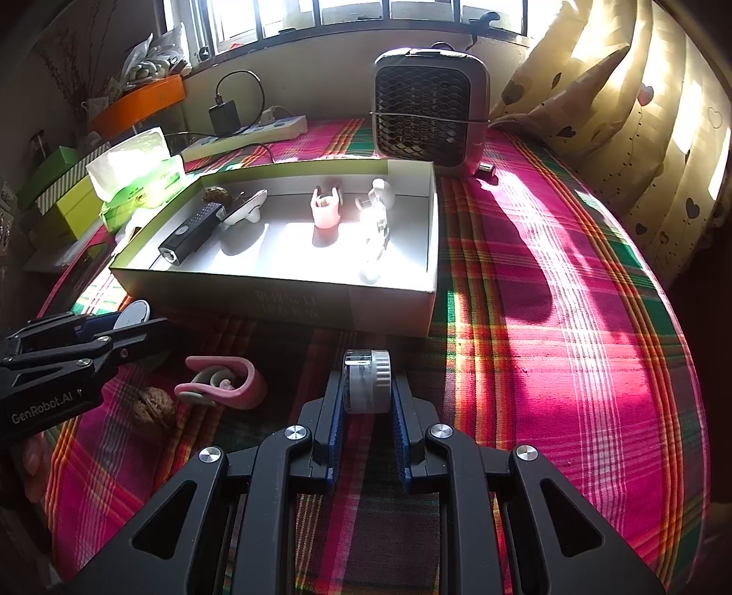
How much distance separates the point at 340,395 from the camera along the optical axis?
10.0cm

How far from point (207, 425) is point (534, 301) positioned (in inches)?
7.85

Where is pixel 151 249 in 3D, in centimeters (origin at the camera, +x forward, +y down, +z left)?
(19.9, -5.2, 19.3)

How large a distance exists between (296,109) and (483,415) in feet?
2.15

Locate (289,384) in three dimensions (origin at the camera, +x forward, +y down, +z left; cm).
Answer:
(13.3, 3.8, 3.7)

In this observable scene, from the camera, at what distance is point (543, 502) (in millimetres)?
46

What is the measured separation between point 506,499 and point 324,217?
20.1 cm

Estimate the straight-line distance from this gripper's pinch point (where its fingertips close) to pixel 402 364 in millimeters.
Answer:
21

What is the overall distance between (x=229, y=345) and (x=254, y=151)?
360 mm

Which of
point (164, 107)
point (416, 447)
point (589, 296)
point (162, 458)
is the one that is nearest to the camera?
point (416, 447)

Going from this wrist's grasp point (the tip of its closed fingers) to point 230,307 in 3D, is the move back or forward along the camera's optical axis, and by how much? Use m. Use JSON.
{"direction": "forward", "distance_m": 0.026}

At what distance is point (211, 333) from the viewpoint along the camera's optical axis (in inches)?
6.14

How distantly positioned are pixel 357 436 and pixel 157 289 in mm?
164

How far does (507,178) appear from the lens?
10.33 inches

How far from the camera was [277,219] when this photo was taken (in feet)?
0.74

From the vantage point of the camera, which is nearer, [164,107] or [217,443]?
[217,443]

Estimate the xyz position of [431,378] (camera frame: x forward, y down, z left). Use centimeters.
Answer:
(13.0, 3.4, -3.3)

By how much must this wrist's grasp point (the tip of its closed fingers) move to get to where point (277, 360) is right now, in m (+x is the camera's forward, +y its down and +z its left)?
(0.013, -0.008, 0.046)

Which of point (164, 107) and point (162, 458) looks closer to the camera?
point (162, 458)

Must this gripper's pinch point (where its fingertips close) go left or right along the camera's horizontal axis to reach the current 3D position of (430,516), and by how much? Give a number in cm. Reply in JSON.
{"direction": "right", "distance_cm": 2.6}

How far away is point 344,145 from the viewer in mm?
344

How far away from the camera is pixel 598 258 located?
17.5cm

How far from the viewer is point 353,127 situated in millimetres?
414

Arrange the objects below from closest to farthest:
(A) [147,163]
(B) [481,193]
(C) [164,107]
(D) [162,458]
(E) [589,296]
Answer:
(D) [162,458] → (E) [589,296] → (B) [481,193] → (A) [147,163] → (C) [164,107]

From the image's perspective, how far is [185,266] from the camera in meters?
0.20

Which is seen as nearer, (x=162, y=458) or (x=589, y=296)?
(x=162, y=458)

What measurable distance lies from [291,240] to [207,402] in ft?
0.43
